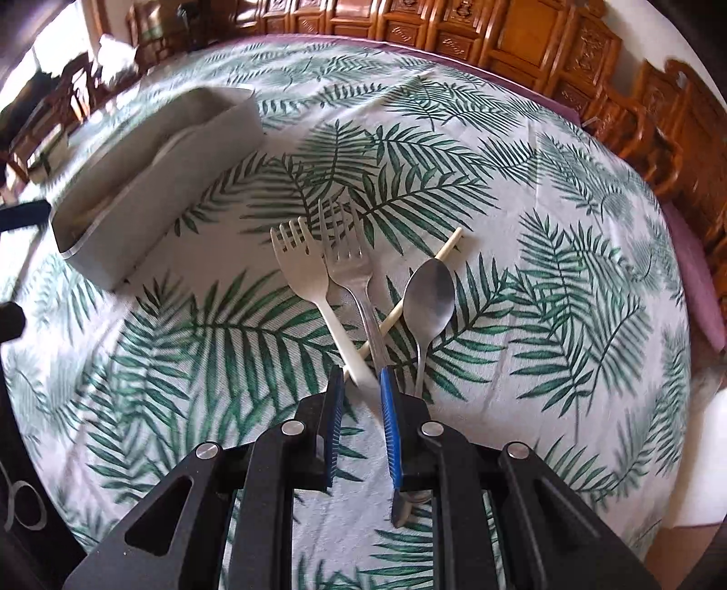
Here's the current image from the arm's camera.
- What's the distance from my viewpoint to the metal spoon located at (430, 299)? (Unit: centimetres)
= 14.9
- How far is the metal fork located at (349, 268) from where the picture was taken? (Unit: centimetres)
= 16.6
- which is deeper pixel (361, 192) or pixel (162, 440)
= pixel (361, 192)
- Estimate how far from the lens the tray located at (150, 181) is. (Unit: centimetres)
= 13.6
